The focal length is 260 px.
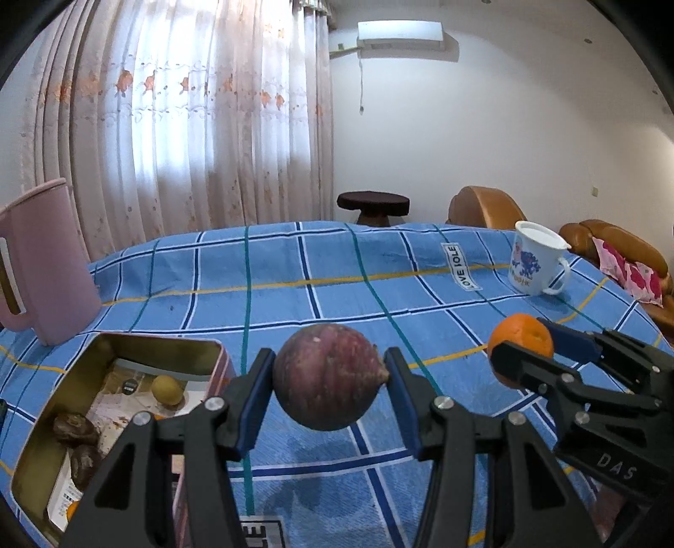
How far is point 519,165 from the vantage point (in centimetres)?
173.6

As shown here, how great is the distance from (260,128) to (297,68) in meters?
0.753

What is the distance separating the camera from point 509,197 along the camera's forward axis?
3.852 ft

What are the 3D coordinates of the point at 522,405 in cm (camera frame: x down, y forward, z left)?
(10.0, 15.7, -16.5)

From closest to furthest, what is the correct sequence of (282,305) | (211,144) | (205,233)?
(282,305) < (205,233) < (211,144)

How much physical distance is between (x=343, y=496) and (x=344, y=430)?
5.2 centimetres

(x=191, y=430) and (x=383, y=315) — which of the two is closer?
(x=191, y=430)

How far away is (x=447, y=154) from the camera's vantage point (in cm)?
197.8

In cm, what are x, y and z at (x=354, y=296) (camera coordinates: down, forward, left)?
(1.0, 31.7, -3.1)

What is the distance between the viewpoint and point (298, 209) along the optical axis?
6.608 feet

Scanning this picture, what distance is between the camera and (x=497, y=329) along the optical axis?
0.129m

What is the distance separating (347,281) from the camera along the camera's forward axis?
34.4cm

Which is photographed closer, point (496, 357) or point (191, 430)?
point (191, 430)

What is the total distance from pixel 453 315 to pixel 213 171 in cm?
132.4

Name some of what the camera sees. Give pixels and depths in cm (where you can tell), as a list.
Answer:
- open metal tin [202, 342]: 17.6 cm
- round purple fruit [326, 374]: 9.3 cm
- dark stool [373, 202]: 189.8 cm
- yellow fruit [167, 389]: 16.1 cm
- pink pitcher [42, 265]

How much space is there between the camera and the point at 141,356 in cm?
18.8

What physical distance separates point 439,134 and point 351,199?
111.5cm

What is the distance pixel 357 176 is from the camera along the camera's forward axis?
7.770ft
